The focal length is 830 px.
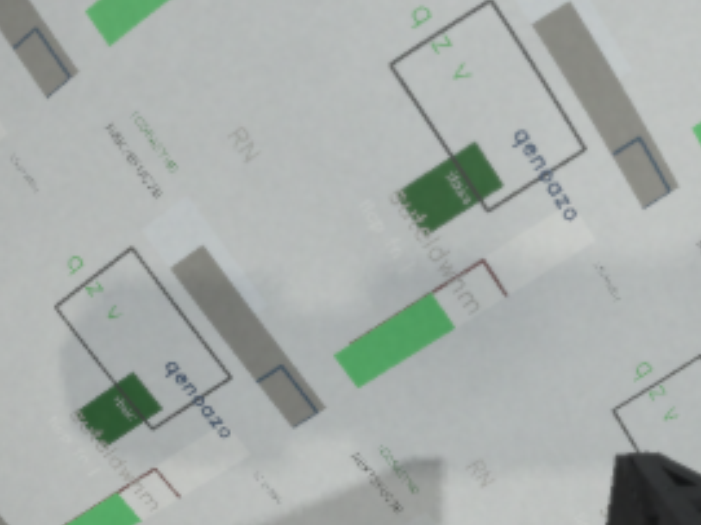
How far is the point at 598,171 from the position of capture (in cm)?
12.1

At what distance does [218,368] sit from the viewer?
0.133 m

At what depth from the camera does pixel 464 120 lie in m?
0.121

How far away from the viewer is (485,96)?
0.392 feet

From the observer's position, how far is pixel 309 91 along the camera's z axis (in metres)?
0.121

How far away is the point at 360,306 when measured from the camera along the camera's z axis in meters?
0.129

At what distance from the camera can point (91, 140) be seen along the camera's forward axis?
0.124 metres

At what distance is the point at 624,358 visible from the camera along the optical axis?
0.423ft
